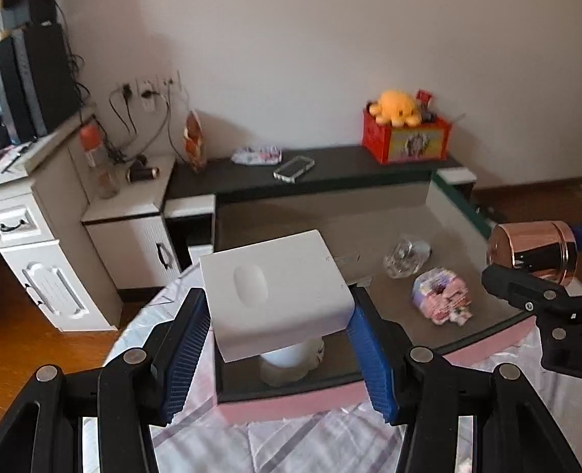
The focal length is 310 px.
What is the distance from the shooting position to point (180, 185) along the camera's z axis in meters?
1.058

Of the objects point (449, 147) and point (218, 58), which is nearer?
point (218, 58)

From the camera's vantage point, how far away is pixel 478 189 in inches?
63.08

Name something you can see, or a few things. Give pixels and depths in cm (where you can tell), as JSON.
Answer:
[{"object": "bed", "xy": [282, 465], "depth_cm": 17.5}, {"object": "white box", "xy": [277, 287], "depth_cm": 11.2}, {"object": "glass-topped tray", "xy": [461, 205]}]

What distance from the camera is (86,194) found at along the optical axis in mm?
911

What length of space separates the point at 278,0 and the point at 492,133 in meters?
1.277

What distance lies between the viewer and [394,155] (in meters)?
1.137

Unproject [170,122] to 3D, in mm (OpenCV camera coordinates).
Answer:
(-464, -436, 1091)

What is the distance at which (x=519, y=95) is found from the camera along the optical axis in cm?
125.7

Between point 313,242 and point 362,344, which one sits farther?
point 313,242

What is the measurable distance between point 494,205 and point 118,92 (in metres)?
1.994

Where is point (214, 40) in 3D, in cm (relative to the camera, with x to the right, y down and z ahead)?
(-26.5, -69.0, 93.4)

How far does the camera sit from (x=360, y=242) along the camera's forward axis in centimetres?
35.0

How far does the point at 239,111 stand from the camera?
1125 mm

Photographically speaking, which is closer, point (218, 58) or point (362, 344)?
point (362, 344)

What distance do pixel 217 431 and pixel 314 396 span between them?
8.0 centimetres

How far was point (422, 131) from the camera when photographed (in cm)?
108.6

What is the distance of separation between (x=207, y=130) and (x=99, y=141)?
1.435ft
